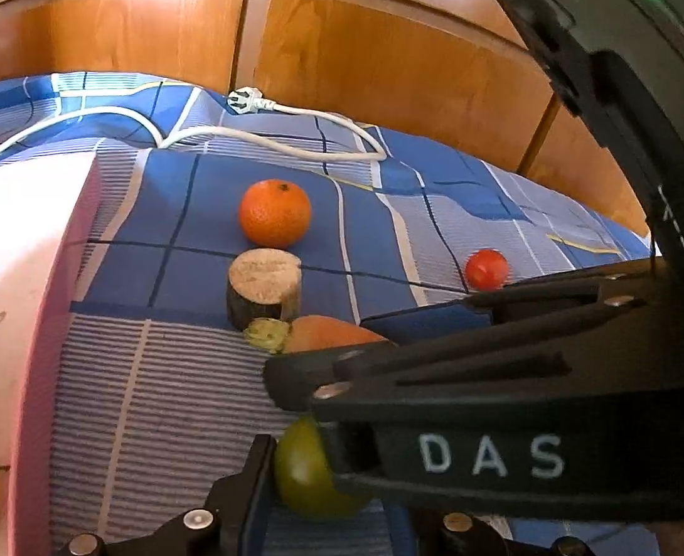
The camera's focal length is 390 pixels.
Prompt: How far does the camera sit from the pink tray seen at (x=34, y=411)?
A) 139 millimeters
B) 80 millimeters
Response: B)

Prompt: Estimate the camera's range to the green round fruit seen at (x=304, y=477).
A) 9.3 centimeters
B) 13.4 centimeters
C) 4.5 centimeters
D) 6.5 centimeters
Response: A)

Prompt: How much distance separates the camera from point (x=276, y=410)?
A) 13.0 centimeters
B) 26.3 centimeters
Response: A)

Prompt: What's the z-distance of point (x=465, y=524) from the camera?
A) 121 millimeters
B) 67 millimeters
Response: B)

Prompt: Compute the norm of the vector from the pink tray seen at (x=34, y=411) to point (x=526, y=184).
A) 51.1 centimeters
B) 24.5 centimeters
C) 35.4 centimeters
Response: A)

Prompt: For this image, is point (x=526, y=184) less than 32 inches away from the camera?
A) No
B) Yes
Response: B)

